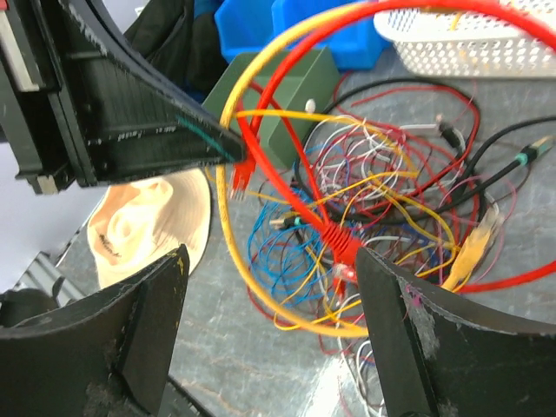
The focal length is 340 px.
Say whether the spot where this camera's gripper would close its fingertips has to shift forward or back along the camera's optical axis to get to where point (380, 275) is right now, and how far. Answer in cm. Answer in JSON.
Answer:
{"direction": "back", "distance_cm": 3.3}

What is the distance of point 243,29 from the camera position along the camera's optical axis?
2.167 feet

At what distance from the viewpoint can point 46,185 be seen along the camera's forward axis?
0.501ft

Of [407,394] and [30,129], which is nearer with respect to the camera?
[407,394]

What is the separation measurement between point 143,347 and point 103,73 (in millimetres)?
130

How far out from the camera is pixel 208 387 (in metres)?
0.398

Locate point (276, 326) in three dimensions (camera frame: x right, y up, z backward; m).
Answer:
(0.000, -0.135, -0.392)

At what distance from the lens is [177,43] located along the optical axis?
23.97 inches

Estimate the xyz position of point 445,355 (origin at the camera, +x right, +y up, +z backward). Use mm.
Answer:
(36, -31, -72)

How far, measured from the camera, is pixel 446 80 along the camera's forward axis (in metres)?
0.447

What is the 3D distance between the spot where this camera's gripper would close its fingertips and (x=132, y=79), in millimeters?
110

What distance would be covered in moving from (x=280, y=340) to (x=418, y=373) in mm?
319

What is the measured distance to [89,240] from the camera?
557 mm

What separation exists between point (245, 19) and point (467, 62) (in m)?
0.434

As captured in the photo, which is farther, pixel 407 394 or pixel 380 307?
pixel 380 307

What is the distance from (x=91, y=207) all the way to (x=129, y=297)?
79.3cm

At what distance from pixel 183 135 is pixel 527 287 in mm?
318

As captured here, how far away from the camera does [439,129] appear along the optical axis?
38.6 cm

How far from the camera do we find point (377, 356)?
4.73 inches

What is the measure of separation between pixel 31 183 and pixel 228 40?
1.897 ft

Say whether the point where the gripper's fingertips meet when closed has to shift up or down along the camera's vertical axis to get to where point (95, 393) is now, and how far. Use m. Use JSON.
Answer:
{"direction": "down", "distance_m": 0.019}

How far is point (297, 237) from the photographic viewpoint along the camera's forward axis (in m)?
0.427

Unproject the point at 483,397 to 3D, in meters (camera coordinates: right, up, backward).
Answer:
(0.038, -0.035, -0.062)

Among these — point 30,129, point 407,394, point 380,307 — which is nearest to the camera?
point 407,394

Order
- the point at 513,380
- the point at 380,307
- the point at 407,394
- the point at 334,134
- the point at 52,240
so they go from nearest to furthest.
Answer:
the point at 513,380 → the point at 407,394 → the point at 380,307 → the point at 334,134 → the point at 52,240

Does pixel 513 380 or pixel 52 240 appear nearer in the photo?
pixel 513 380

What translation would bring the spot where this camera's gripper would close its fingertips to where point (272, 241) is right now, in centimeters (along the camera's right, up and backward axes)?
(-0.3, -2.2, -30.1)
